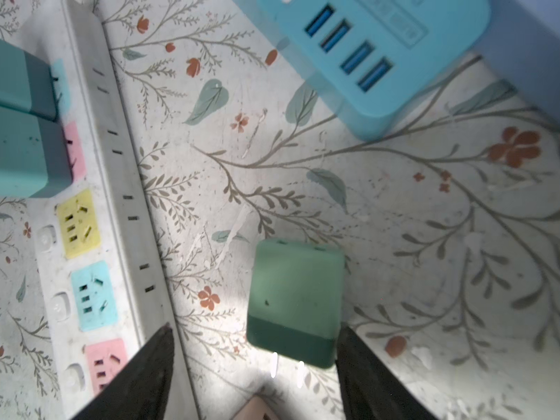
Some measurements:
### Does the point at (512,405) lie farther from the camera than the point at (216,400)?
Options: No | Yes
No

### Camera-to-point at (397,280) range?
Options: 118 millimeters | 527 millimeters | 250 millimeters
118 millimeters

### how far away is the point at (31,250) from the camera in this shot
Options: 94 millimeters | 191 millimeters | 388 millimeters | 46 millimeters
191 millimeters

